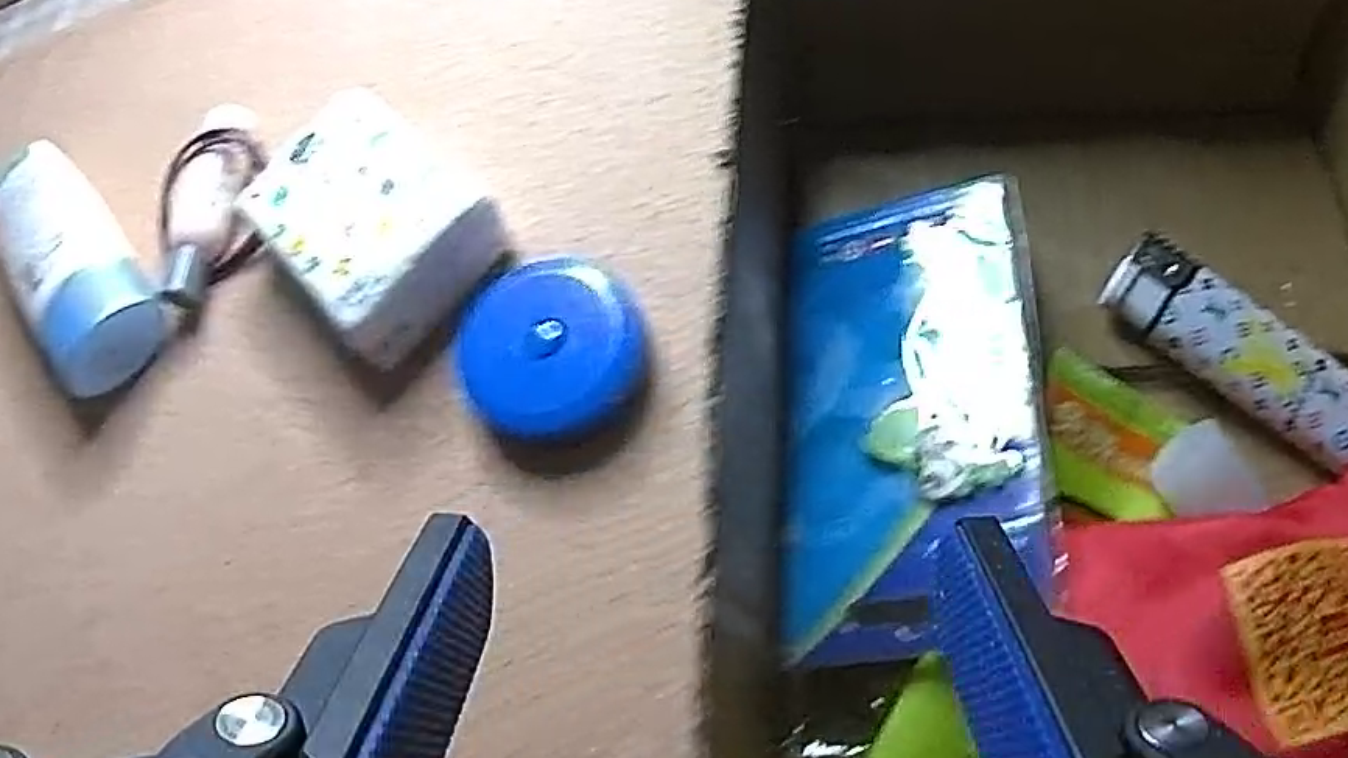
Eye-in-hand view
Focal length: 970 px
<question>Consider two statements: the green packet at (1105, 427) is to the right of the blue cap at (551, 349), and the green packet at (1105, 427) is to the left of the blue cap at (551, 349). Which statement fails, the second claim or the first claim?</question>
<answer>the second claim</answer>
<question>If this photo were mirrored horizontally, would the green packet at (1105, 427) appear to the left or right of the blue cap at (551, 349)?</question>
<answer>left</answer>
